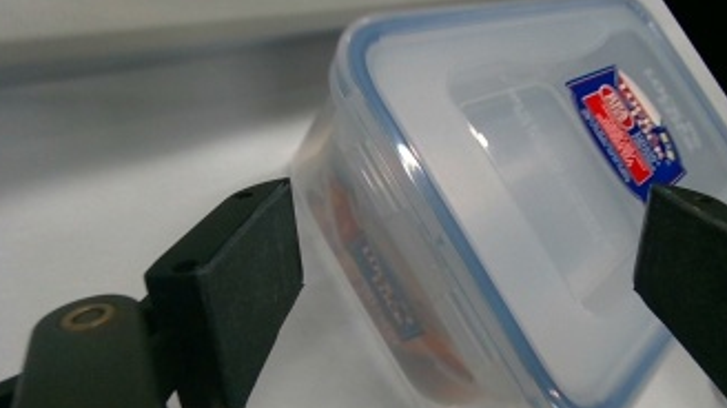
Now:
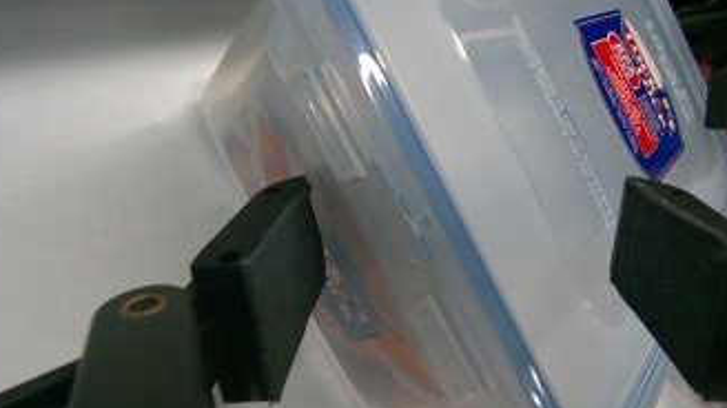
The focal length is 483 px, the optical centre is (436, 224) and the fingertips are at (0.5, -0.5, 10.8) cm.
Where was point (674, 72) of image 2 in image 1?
[677, 108]
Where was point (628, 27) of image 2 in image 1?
[623, 78]
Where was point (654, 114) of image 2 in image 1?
[650, 147]
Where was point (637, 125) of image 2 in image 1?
[629, 158]
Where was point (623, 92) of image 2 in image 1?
[615, 133]
